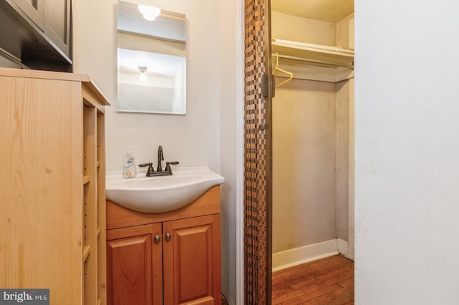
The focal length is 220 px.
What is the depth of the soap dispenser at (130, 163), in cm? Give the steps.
Edge pixels: (129, 152), (129, 178)
Real size ≈ 17.0 cm
Size in pixels = 178 - 152 = 26 px
Distance from the camera = focal length * real size / size in pixels = 220 * 17.0 / 26 = 143.8 cm
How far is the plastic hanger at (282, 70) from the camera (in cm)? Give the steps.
Edge pixels: (276, 52), (281, 86)
Real size ≈ 25.8 cm
Size in pixels = sqrt((281 - 276)^2 + (86 - 52)^2) = 34 px
Distance from the camera = focal length * real size / size in pixels = 220 * 25.8 / 34 = 166.9 cm
